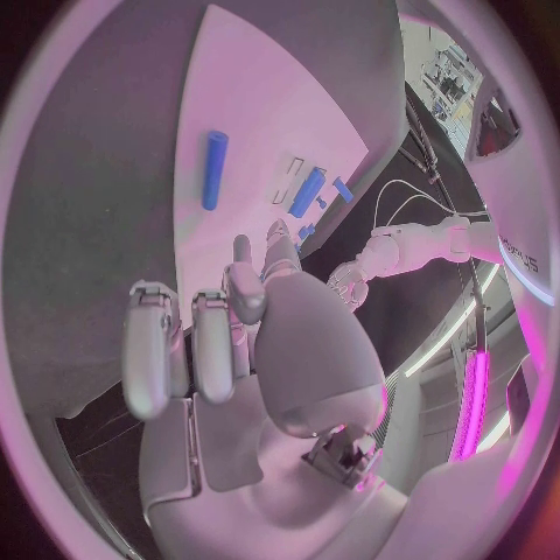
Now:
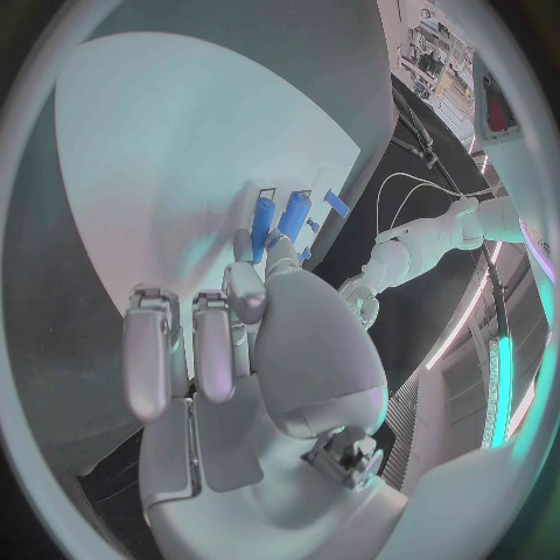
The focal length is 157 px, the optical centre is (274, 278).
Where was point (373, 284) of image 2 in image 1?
[365, 270]
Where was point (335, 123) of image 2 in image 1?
[351, 124]
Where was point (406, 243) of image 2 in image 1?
[398, 241]
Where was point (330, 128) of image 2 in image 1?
[347, 128]
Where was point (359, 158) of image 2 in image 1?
[367, 157]
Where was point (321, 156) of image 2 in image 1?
[336, 147]
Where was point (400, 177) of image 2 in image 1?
[401, 184]
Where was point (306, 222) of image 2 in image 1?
[316, 198]
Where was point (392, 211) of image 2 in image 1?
[390, 212]
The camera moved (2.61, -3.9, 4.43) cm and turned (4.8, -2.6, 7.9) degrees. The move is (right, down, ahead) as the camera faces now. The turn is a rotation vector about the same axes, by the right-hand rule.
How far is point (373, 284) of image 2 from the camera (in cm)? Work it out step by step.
In image 1: (365, 270)
Lens distortion: too large to triangulate
Depth ≈ 33.9 cm
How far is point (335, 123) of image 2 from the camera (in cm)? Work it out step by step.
In image 1: (351, 124)
Lens distortion: too large to triangulate
Depth ≈ 14.0 cm
